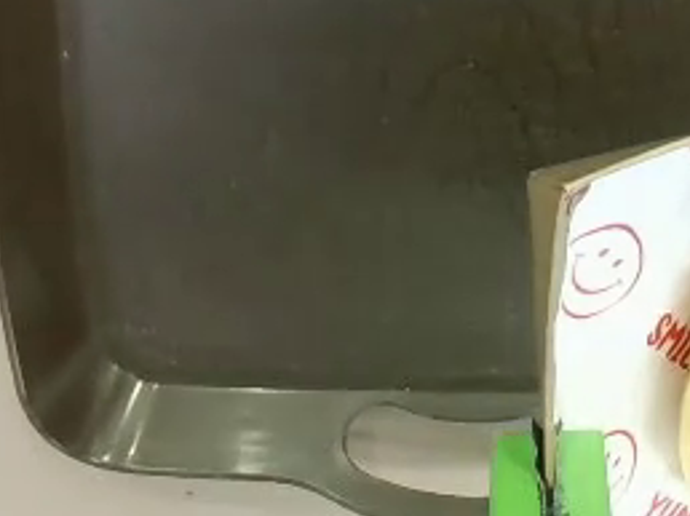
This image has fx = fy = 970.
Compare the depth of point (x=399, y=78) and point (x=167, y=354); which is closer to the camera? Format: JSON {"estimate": "point (x=399, y=78)"}
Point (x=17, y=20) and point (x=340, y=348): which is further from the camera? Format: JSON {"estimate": "point (x=340, y=348)"}
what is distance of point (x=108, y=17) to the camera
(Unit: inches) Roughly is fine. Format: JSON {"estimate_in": 11}
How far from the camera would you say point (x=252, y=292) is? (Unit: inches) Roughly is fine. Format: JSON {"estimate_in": 12}
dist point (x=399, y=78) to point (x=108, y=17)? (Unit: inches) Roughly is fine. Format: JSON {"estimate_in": 3}
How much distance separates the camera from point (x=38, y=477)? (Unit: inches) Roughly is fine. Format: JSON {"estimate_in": 13}
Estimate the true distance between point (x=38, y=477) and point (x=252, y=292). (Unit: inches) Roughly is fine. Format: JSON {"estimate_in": 5}
